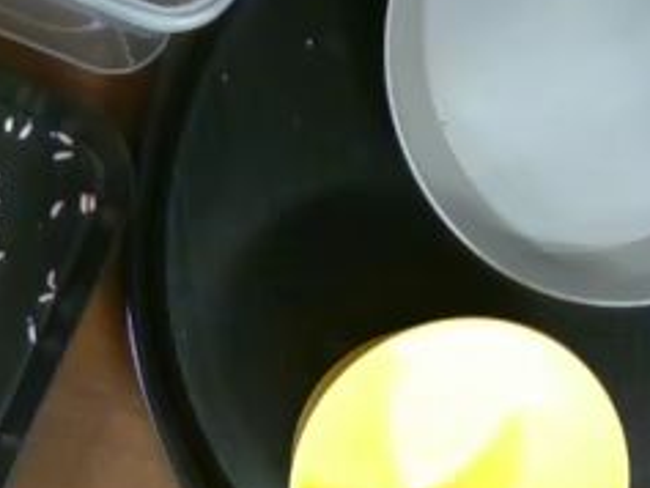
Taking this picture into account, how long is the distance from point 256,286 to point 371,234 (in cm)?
4.8

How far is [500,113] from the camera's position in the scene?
1.149ft

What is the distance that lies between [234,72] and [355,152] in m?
0.05

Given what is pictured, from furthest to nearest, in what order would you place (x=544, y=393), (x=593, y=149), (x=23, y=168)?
1. (x=593, y=149)
2. (x=544, y=393)
3. (x=23, y=168)

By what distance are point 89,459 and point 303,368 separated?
0.288 ft

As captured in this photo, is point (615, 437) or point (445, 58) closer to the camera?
point (615, 437)

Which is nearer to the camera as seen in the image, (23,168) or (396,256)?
(23,168)

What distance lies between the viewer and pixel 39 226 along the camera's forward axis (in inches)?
12.16

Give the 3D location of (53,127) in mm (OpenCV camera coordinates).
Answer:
(-96, -41, 308)

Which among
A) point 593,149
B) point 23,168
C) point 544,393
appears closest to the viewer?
point 23,168

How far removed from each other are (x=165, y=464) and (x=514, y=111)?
0.19 meters

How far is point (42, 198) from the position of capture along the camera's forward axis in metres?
0.31

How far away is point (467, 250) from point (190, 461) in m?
0.13

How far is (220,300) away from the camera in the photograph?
33.1 centimetres

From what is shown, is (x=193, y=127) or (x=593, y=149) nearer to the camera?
(x=193, y=127)

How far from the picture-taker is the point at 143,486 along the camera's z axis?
329 mm

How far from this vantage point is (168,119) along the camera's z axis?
312mm

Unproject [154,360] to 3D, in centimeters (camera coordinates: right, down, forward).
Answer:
(-6.2, 4.2, 31.6)

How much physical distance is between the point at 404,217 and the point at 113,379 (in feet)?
0.41

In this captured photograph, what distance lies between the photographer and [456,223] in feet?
1.11

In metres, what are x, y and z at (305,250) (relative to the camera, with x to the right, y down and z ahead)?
(-0.008, 0.003, 0.338)

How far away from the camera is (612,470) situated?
319 millimetres

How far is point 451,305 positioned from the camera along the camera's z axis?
354 millimetres
